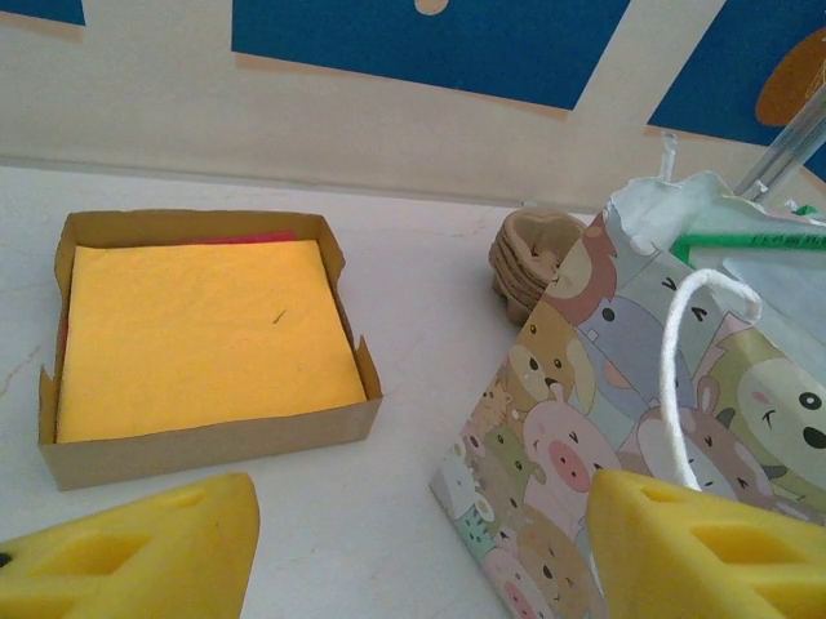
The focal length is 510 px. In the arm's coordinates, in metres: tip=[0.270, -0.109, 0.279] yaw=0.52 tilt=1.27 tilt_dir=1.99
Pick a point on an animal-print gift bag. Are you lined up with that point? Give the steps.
Animal-print gift bag: pixel (565, 412)
Spot straight below the gripper: below the image
Gap right in the image ≈ 0.098 m
Gap up in the image ≈ 0.094 m
Image right, in the arm's axes = (cos(yaw), sin(yaw)) = (cos(0.52), sin(0.52)) = (0.868, 0.497)
Image up, in the arm's axes = (-sin(yaw), cos(yaw)) = (-0.497, 0.868)
Move = gap right × image right + gap up × image up = 0.098 × (0.868, 0.497) + 0.094 × (-0.497, 0.868) = (0.038, 0.130) m
Target = tip + move = (0.270, -0.109) + (0.038, 0.130) = (0.308, 0.021) m
Distance to move = √(0.038² + 0.130²) = 0.135 m
Lined up (within 0.02 m)? 0.135 ≥ 0.02, so no
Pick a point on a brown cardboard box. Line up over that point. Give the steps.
Brown cardboard box: pixel (93, 463)
Spot straight below the gripper: below the image
Gap right in the image ≈ -0.134 m
Gap up in the image ≈ 0.109 m
Image right, in the arm's axes = (cos(yaw), sin(yaw)) = (cos(0.52), sin(0.52)) = (0.868, 0.497)
Image up, in the arm's axes = (-sin(yaw), cos(yaw)) = (-0.497, 0.868)
Move = gap right × image right + gap up × image up = -0.134 × (0.868, 0.497) + 0.109 × (-0.497, 0.868) = (-0.170, 0.028) m
Target = tip + move = (0.270, -0.109) + (-0.170, 0.028) = (0.100, -0.081) m
Distance to move = √((-0.170)² + 0.028²) = 0.172 m
Lined up before the move (within 0.02 m)? 0.172 ≥ 0.02, so no
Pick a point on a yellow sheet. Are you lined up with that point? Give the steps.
Yellow sheet: pixel (190, 335)
Spot straight below the gripper: below the image
Gap right in the image ≈ -0.112 m
Gap up in the image ≈ 0.224 m
Image right, in the arm's axes = (cos(yaw), sin(yaw)) = (cos(0.52), sin(0.52)) = (0.868, 0.497)
Image up, in the arm's axes = (-sin(yaw), cos(yaw)) = (-0.497, 0.868)
Move = gap right × image right + gap up × image up = -0.112 × (0.868, 0.497) + 0.224 × (-0.497, 0.868) = (-0.209, 0.139) m
Target = tip + move = (0.270, -0.109) + (-0.209, 0.139) = (0.061, 0.030) m
Distance to move = √((-0.209)² + 0.139²) = 0.251 m
Lined up (within 0.02 m)? 0.251 ≥ 0.02, so no
